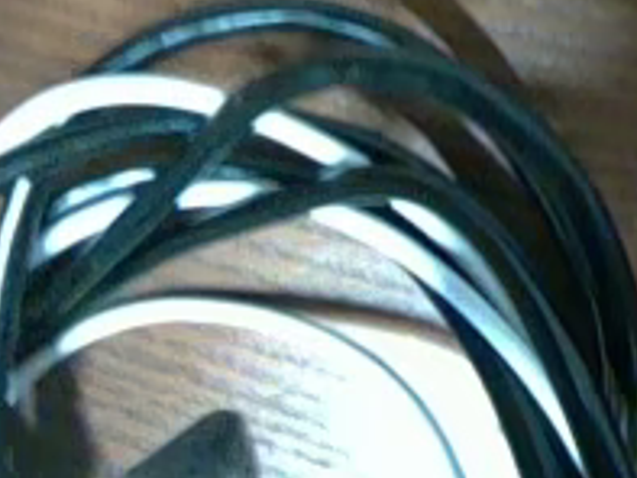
Operator: distance camera the point at (473, 62)
A) 0.137 m B) 0.205 m
Robot: A) 0.137 m
Operator: Is the point at (370, 282) more than 0.08 m from where the picture was taken?
A) Yes B) No
Robot: A) Yes
Operator: Let me know the depth of the point at (486, 392).
A) 0.228 m B) 0.137 m
Robot: B) 0.137 m
Operator: How far away does the point at (292, 143) sit from the point where this was shot?
A) 0.265 m B) 0.138 m C) 0.072 m
Robot: B) 0.138 m
